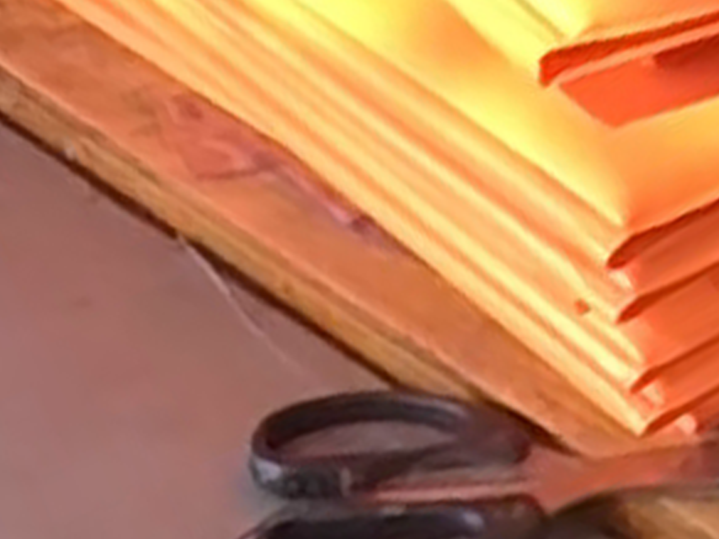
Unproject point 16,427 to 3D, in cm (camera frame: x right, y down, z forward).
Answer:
(-9.2, 4.2, 44.9)

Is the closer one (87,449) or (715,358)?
(715,358)

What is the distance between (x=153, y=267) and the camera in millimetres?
509

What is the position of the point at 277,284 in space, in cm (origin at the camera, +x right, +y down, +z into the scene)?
(-2.5, 0.4, 50.0)

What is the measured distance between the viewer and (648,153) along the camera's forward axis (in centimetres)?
34.1

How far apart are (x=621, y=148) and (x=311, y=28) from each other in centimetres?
8.2

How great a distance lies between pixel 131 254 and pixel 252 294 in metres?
0.042

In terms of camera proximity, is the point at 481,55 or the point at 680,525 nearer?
the point at 481,55

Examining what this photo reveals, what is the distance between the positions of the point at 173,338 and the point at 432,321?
7.4 centimetres

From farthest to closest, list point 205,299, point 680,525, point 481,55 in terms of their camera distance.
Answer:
point 205,299
point 680,525
point 481,55

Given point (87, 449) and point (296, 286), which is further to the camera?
point (296, 286)

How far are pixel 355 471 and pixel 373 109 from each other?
0.097 meters

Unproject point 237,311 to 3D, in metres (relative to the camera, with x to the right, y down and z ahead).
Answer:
(-0.036, 0.012, 0.491)

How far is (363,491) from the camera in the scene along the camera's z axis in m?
0.422

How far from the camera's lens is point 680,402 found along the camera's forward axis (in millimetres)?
393

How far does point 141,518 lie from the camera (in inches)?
16.78

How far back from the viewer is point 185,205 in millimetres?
520

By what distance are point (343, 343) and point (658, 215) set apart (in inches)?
6.42

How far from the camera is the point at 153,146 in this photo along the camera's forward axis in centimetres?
53.6

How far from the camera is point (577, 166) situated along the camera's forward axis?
1.098 feet

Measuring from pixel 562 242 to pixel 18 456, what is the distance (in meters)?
0.171

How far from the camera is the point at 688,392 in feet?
1.291

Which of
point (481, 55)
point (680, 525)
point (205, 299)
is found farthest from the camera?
point (205, 299)
